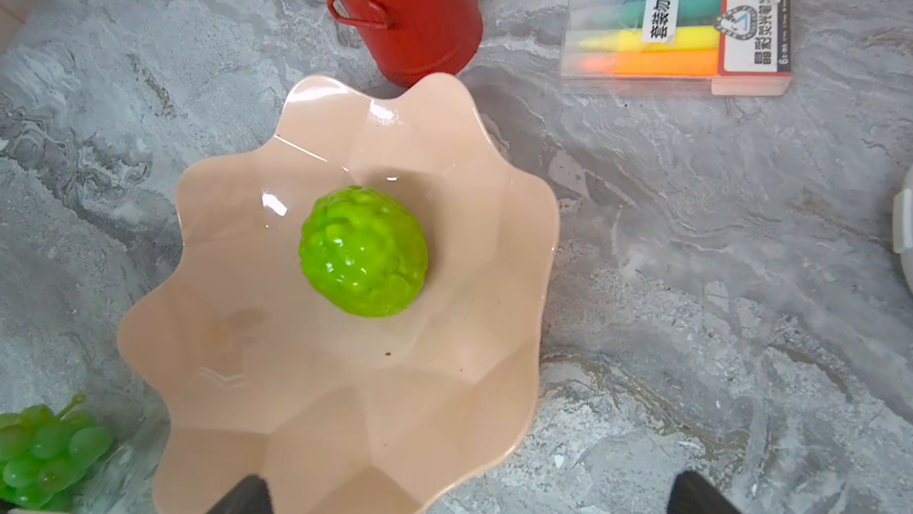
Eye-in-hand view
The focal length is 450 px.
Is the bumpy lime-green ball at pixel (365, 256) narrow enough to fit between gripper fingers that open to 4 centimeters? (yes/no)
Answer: No.
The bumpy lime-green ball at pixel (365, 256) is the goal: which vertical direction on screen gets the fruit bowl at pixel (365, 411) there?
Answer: Up.
